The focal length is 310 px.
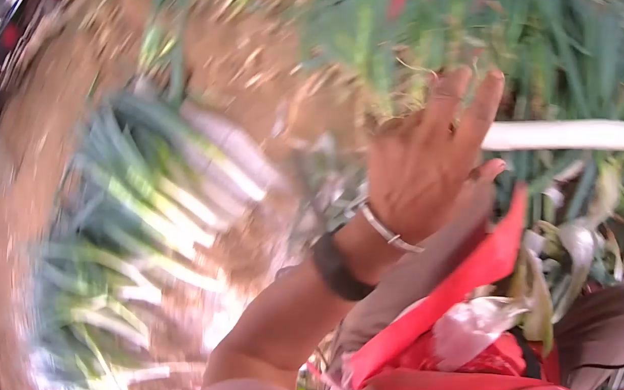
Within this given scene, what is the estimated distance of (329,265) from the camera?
248 millimetres

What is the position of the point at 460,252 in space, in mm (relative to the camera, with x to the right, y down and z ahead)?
(193, 74, 370)

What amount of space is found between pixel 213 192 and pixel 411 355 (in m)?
0.767

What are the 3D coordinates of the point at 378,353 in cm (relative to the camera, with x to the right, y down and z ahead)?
(7.9, 19.8, 34.7)

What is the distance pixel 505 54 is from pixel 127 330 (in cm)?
148.8

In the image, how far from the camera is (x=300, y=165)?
0.932 metres

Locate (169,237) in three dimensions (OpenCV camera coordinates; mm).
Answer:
(-461, 129, 922)

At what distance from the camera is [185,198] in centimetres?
90.2

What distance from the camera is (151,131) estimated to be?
105.0cm

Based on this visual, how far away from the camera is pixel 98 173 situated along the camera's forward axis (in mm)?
980

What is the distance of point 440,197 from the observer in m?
0.218

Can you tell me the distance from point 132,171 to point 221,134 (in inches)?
12.98

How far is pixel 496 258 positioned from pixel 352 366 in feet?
0.782

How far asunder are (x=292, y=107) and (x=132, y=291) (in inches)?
32.05

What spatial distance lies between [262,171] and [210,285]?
0.371m

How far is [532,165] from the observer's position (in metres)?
0.612

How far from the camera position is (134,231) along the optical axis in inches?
36.78

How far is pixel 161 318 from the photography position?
0.876 metres
